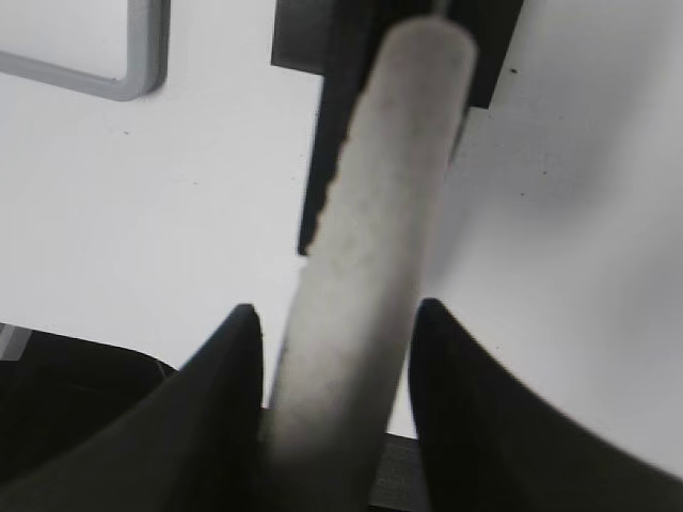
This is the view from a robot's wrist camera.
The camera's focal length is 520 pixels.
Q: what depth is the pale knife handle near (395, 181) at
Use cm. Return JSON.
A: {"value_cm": 9.2}
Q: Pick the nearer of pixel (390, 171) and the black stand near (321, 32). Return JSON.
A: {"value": "pixel (390, 171)"}
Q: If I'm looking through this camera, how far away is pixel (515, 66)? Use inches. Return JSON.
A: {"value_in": 7.0}
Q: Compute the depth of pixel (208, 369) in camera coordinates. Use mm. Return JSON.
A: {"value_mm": 88}
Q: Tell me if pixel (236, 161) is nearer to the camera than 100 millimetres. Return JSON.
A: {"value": false}
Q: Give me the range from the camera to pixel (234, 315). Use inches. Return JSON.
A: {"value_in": 4.3}
